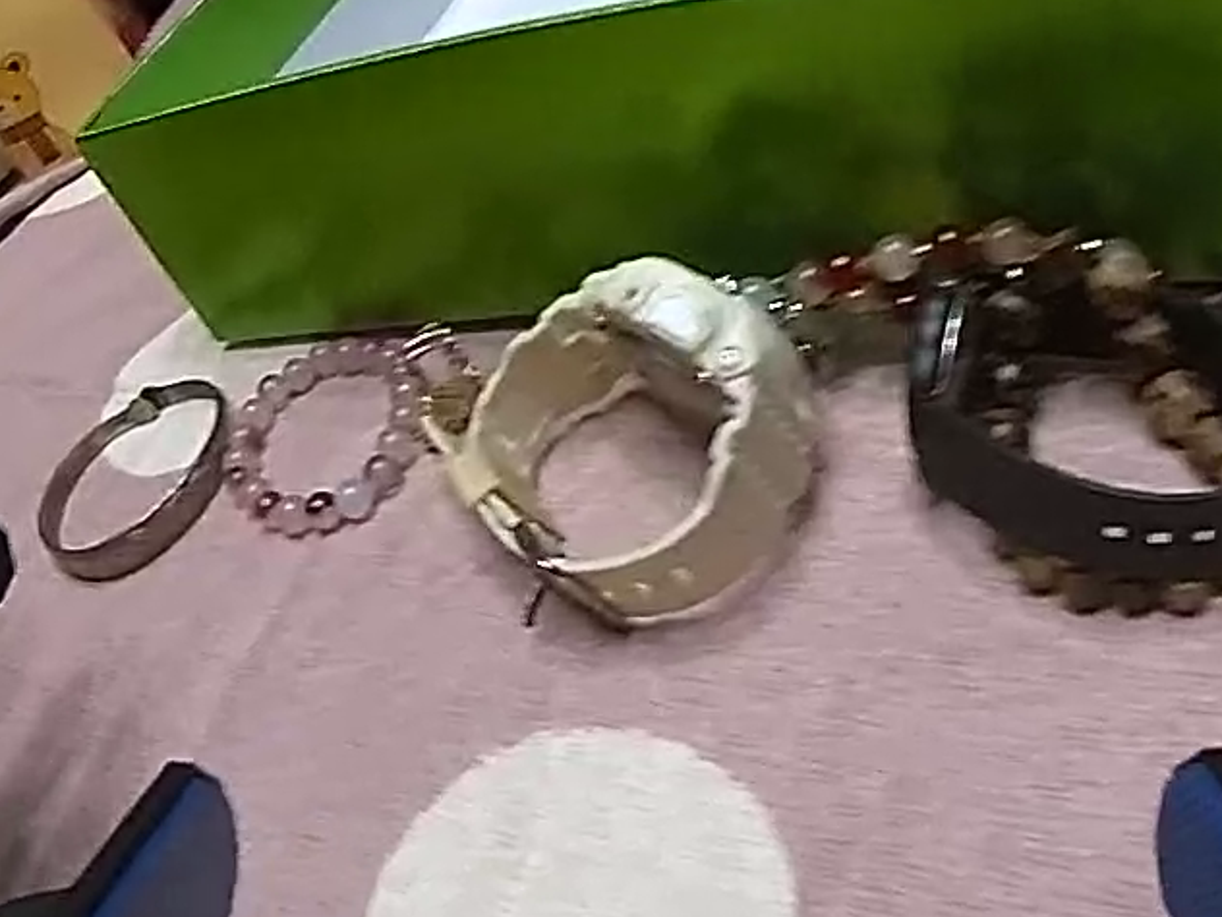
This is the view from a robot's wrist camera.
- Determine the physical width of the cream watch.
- Around 5.8cm, I'd say.
